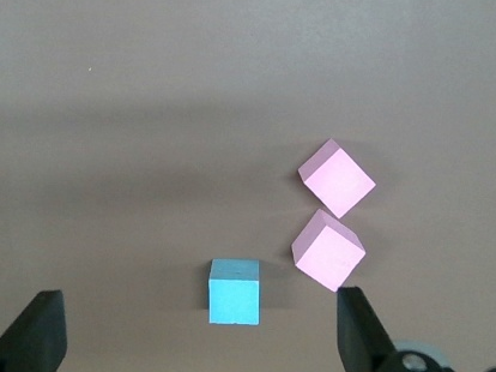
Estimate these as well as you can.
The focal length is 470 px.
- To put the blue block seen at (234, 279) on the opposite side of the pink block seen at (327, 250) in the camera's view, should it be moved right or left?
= right
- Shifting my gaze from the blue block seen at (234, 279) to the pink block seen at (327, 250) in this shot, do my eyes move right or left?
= right
